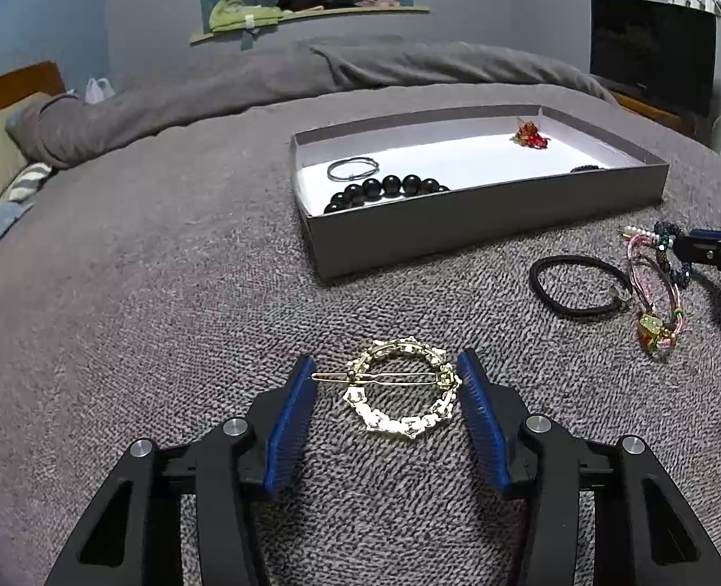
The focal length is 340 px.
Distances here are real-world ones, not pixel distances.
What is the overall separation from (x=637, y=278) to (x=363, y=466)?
0.171 m

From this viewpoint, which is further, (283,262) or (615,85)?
(615,85)

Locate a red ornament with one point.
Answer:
(532, 135)

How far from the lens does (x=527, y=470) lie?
6.0 centimetres

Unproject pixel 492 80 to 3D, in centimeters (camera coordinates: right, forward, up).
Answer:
(31.4, 65.8, 51.8)

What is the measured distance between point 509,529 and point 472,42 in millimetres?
2716

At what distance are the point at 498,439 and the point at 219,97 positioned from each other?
85.6cm

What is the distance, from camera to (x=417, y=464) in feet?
0.328

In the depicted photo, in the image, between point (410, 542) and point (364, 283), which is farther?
point (364, 283)

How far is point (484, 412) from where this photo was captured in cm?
8.2

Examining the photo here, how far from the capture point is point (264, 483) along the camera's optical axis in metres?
0.062

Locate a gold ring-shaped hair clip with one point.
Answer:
(405, 423)

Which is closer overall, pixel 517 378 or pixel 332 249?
pixel 517 378

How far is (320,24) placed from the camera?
1700mm

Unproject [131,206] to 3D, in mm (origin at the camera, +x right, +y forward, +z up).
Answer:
(-276, 325, 98)

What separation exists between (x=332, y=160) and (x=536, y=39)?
2401 millimetres

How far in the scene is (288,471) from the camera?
0.249ft

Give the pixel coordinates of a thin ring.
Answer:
(353, 168)

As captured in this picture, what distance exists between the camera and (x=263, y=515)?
0.092 metres

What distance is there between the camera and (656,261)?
5.93 inches

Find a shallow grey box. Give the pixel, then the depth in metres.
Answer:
(476,223), 0.167 metres
